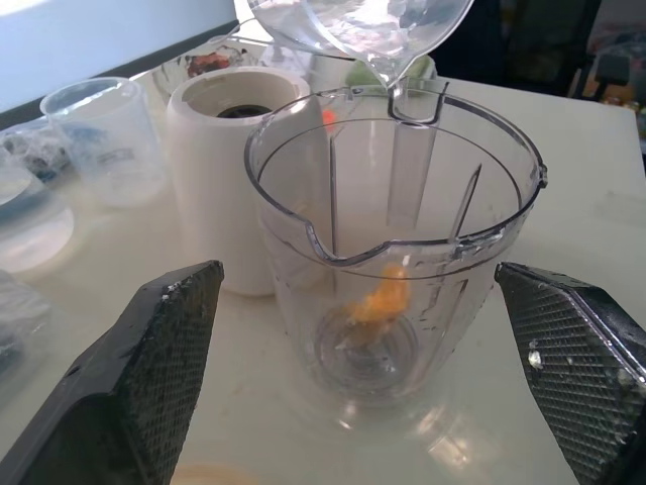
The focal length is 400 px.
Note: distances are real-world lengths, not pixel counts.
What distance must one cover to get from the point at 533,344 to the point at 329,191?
190mm

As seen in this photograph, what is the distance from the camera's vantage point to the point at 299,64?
2.119 feet

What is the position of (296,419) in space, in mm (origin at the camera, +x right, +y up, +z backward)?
(-17, -119, -270)

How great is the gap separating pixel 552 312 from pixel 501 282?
0.022 m

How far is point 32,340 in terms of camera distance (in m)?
0.308

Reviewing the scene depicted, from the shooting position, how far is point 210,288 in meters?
0.093

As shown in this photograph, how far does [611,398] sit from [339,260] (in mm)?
92

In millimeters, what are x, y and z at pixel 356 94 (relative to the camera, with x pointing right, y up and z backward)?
(20, 85, -229)

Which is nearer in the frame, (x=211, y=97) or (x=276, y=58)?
(x=211, y=97)

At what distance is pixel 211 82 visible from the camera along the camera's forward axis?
0.310 m

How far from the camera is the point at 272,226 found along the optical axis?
154mm

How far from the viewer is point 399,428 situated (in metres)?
0.265

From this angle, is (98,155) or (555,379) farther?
(98,155)

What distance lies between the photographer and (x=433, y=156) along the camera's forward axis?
233 mm

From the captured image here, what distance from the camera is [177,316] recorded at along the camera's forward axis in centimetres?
7.2

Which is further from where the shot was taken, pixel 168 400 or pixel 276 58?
pixel 276 58
